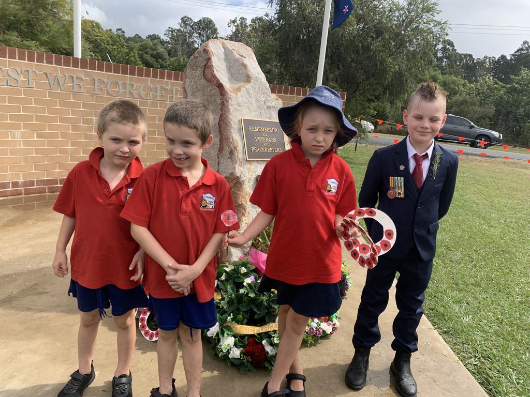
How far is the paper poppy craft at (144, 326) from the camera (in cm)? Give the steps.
Opposite edges: (140, 309), (155, 341)
Actual size ≈ 24.3 cm
Size in the image = sqrt((155 - 140)^2 + (341 - 309)^2) = 35 px
Focal length ≈ 360 px
Distance = focal length * actual size / size in the image = 360 * 24.3 / 35 = 249.9 cm
